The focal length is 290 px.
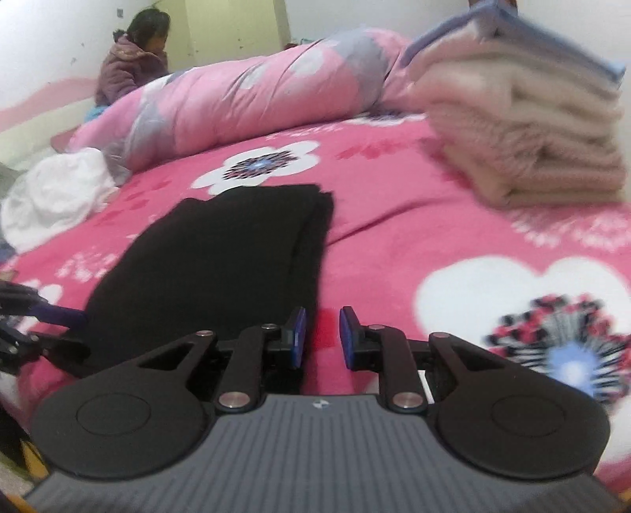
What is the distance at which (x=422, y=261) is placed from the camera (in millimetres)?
225

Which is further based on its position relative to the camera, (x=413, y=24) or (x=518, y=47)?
(x=413, y=24)

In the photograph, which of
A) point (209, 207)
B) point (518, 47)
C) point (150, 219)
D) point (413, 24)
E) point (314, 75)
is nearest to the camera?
point (518, 47)

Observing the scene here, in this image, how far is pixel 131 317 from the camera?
18.9 centimetres

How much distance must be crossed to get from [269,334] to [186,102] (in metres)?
0.767

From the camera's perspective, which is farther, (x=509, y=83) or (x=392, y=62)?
(x=392, y=62)

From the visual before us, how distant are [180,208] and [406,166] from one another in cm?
33.6

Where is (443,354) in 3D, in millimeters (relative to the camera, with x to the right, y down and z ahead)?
(35, 31, 75)

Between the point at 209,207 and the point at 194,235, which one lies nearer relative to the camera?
the point at 194,235

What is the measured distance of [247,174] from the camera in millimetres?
505

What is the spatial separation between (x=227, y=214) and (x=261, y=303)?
147mm

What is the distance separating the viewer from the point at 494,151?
245mm

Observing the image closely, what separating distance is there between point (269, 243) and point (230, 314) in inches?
3.15

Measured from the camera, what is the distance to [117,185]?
0.635m

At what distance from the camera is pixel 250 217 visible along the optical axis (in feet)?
0.942

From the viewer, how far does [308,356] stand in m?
0.162

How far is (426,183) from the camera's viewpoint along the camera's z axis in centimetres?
36.8

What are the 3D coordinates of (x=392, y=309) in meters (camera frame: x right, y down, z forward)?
(0.046, 0.043, 0.186)

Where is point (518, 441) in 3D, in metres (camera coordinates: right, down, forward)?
(0.037, 0.037, 0.036)

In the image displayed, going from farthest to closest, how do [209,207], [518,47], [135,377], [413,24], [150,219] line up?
[413,24] → [150,219] → [209,207] → [518,47] → [135,377]

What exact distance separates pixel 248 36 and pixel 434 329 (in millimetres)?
2398

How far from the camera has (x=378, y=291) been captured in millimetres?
204

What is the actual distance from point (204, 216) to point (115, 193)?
0.446 meters
